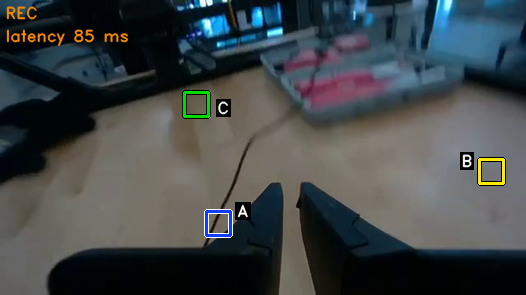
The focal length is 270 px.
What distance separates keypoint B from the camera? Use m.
0.215
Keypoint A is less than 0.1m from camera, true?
nope
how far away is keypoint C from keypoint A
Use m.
0.259
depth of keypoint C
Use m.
0.427
